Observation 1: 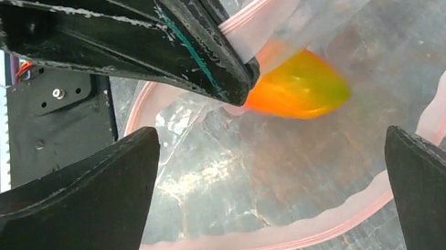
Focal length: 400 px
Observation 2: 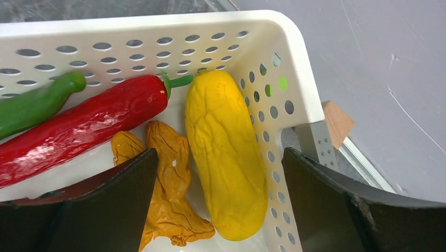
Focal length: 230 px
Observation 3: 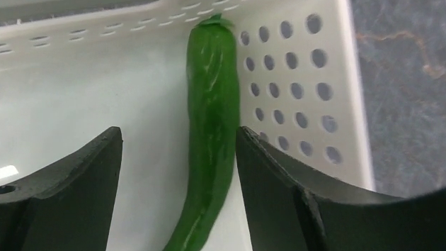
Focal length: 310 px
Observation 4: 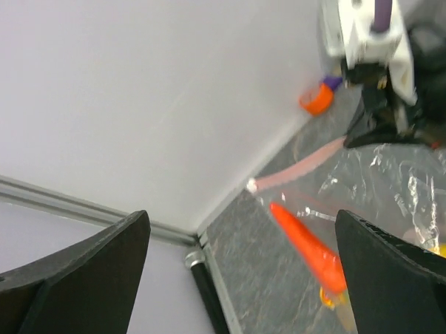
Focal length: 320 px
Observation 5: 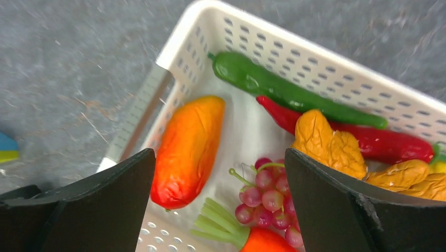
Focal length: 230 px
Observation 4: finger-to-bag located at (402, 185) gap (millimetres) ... 405
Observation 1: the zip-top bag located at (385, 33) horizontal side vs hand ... right
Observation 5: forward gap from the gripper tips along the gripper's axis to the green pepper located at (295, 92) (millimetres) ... 84
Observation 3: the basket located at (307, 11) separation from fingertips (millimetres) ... 79
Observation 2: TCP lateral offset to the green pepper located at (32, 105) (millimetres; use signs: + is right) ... -108
